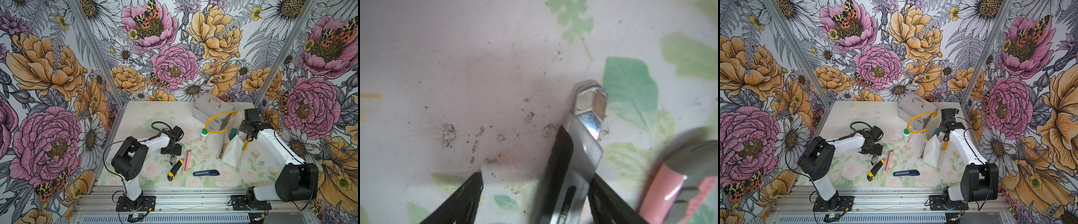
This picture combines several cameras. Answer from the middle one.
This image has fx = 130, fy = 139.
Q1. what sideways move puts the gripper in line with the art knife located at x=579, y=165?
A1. About 2.5 centimeters to the right, I think.

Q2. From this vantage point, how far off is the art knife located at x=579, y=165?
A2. I'd say 7.3 centimeters.

